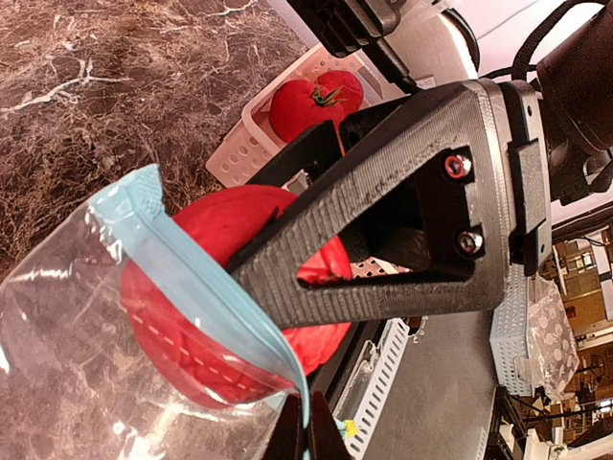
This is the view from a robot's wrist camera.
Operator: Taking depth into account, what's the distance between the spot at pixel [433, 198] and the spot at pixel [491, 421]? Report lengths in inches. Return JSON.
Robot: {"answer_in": 27.8}
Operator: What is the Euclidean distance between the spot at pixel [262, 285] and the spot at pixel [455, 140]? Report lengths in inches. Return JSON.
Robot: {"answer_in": 2.2}
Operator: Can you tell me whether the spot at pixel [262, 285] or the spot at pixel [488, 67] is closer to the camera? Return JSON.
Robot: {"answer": "spot at pixel [262, 285]"}
